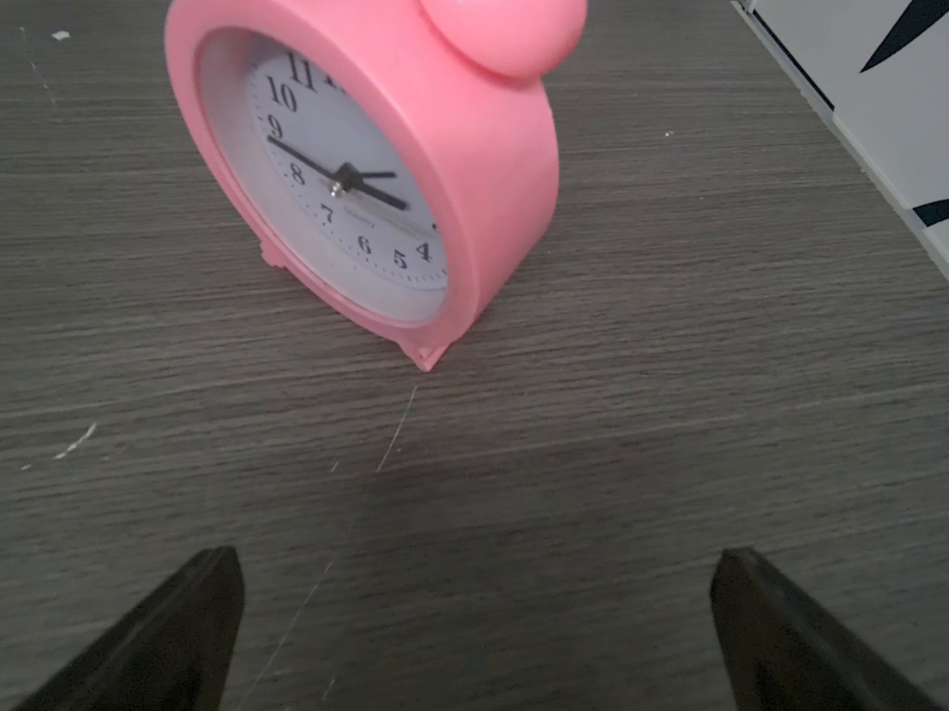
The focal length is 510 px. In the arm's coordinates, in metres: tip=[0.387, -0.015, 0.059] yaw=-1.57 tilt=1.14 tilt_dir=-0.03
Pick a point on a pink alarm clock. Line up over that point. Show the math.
Pink alarm clock: pixel (365, 50)
Going straight down, the gripper lands at: (485, 612)
Offset right in the image ≈ -0.028 m
Offset up in the image ≈ 0.066 m
Image right, in the arm's axes = (cos(yaw), sin(yaw)) = (cos(-1.57), sin(-1.57)) = (0.001, -1.000)
Image up, in the arm's axes = (-sin(yaw), cos(yaw)) = (1.000, 0.001)
Move = offset right × image right + offset up × image up = -0.028 × (0.001, -1.000) + 0.066 × (1.000, 0.001) = (0.066, 0.028) m
Target = tip + move = (0.387, -0.015) + (0.066, 0.028) = (0.453, 0.013) m
Distance to move = √(0.066² + 0.028²) = 0.072 m
Lined up already (within 0.02 m)? 0.072 ≥ 0.02, so no
